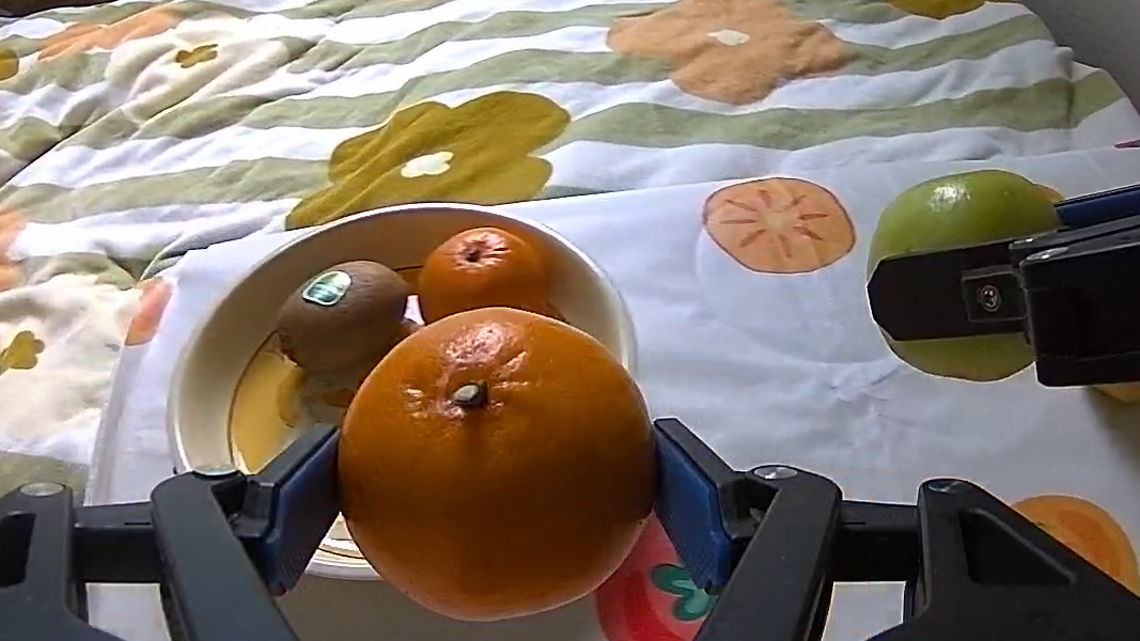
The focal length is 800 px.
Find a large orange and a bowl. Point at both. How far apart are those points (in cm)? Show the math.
Large orange: at (497, 469), depth: about 12.1 cm
Bowl: at (609, 314), depth: about 33.2 cm
Difference in the image plane: about 4.8 cm
Depth difference = 33.2 - 12.1 = 21.1 cm
Total distance = sqrt(difference in the image plane^2 + depth difference^2) = sqrt(4.8^2 + 21.1^2) = 21.6 cm
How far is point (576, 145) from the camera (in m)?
0.755
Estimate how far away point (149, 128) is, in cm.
94.2
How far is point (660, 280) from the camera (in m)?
0.388
